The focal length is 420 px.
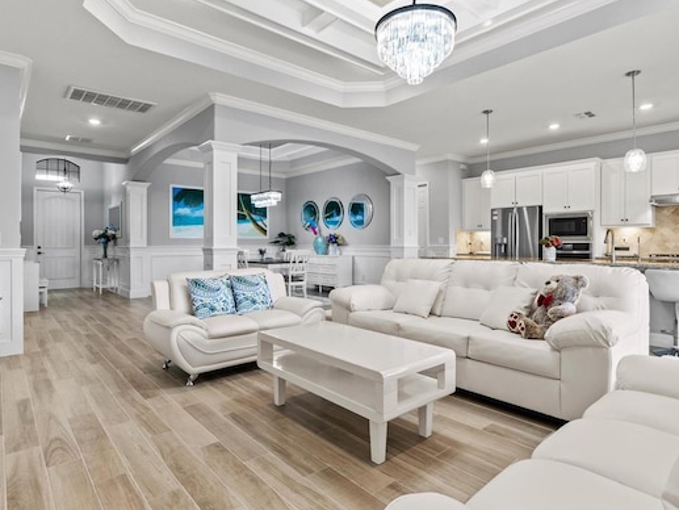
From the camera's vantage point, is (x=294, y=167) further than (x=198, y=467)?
Yes

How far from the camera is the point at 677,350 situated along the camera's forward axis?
396 cm

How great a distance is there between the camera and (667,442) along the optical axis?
1.37m

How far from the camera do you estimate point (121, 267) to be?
8.58 metres

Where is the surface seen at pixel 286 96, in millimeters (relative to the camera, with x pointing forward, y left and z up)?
(4771, 593, 1784)

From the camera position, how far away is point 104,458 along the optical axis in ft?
7.18

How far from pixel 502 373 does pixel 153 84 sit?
4.35m

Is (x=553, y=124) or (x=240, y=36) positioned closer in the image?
(x=240, y=36)

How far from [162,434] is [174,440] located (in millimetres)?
124

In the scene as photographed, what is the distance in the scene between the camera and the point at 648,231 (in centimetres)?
627

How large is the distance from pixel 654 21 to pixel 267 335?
3663 millimetres

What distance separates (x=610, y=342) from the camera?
7.66 feet

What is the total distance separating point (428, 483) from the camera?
1.98 m

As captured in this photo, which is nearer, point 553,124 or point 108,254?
point 553,124

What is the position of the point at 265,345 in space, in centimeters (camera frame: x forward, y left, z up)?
(295, 51, -62)

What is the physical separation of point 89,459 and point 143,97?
161 inches

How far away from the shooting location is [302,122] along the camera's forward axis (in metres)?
5.59

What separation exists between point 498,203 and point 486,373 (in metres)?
5.31

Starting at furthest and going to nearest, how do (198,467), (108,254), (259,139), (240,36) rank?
1. (108,254)
2. (259,139)
3. (240,36)
4. (198,467)

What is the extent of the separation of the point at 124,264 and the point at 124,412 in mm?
6327

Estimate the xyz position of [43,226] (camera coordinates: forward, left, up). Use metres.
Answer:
(9.21, 6.39, 0.61)

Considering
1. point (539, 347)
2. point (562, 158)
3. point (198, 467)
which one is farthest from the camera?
point (562, 158)

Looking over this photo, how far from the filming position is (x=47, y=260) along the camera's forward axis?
365 inches
